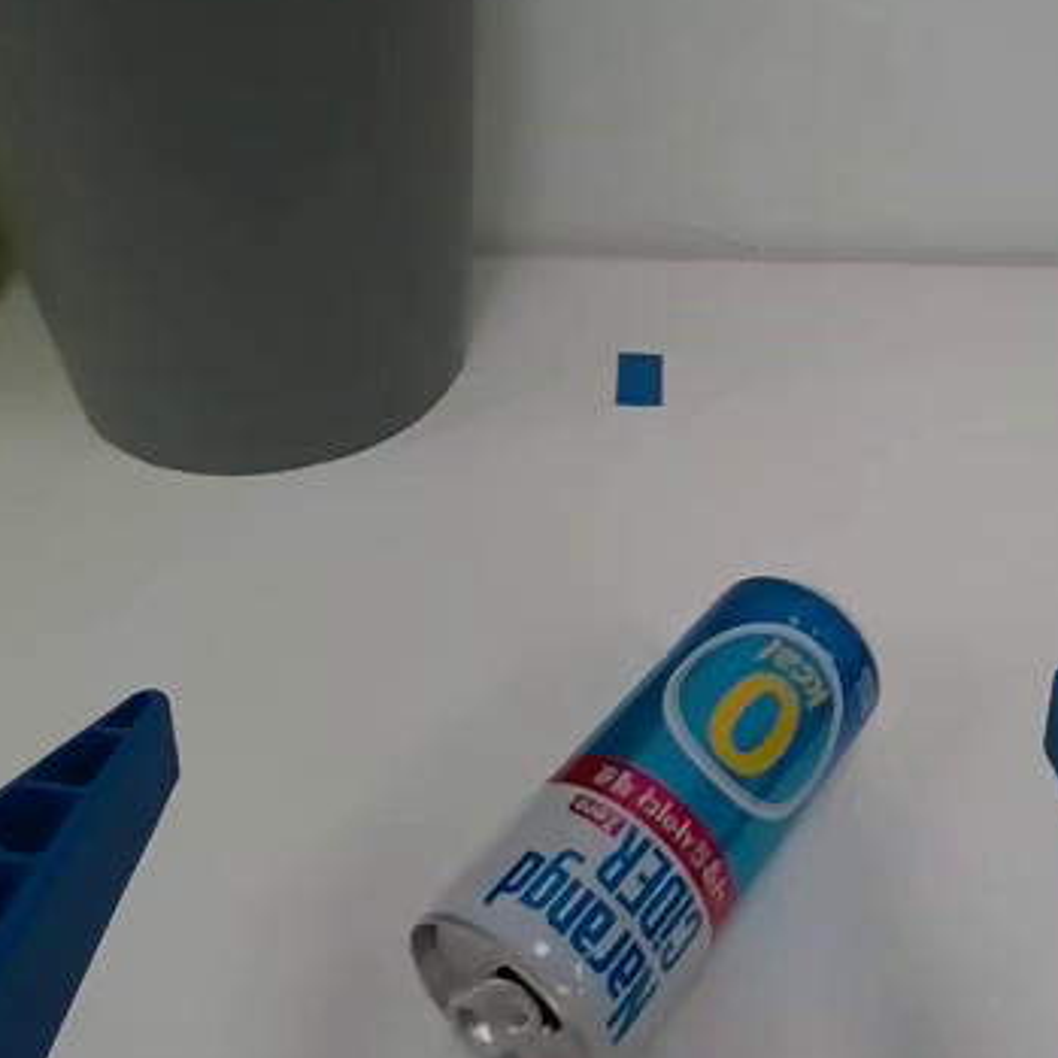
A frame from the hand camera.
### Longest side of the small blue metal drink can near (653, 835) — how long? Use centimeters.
I'd say 13.8 cm.

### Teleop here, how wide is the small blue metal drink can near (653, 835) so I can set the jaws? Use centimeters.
4.9 cm, roughly.

